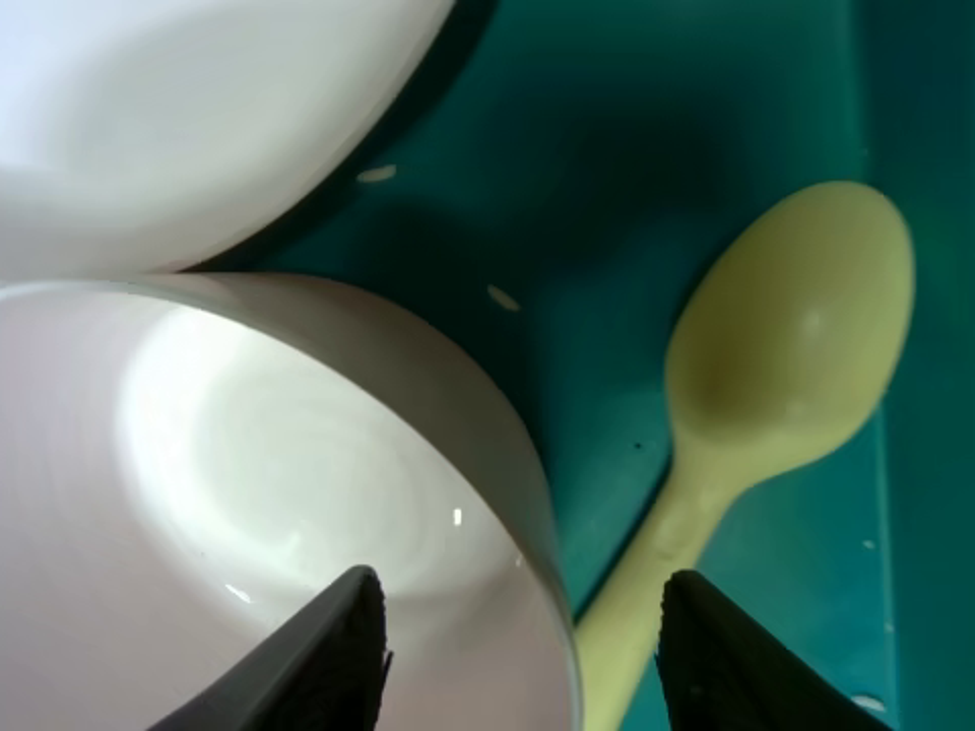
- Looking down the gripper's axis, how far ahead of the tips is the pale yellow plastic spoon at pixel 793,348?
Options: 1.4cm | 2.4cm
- 2.4cm
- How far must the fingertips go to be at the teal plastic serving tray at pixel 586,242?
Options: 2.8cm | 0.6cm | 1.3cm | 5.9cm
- 5.9cm
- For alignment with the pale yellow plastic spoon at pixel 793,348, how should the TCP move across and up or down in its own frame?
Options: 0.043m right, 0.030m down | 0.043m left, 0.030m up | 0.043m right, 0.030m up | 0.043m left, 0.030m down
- 0.043m right, 0.030m up
